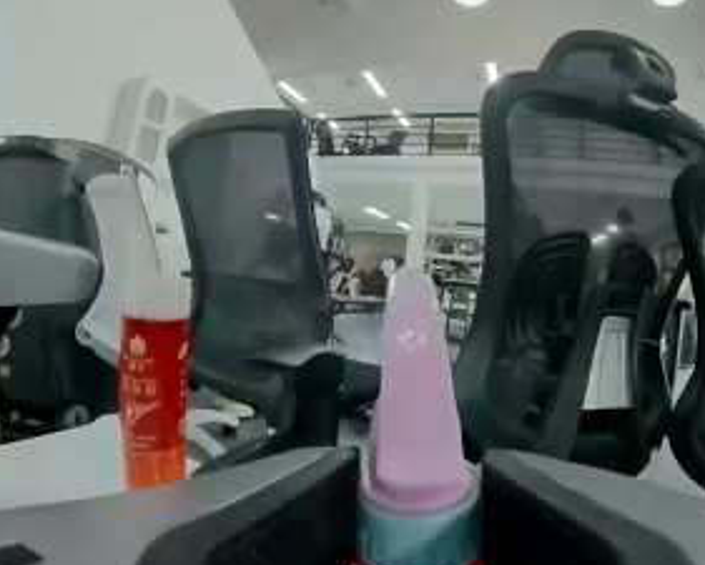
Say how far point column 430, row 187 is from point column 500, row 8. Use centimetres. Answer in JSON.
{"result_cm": 294.4}
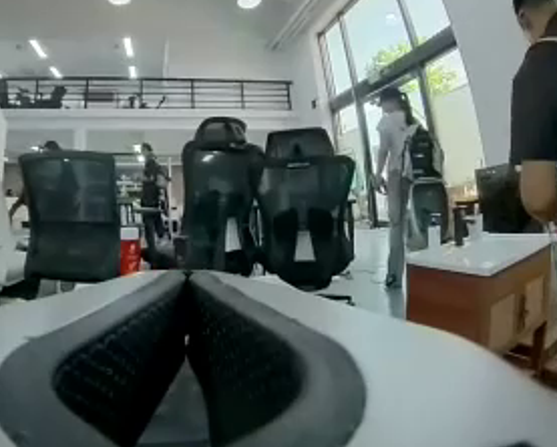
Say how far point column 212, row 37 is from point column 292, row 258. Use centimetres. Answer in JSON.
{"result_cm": 557.1}
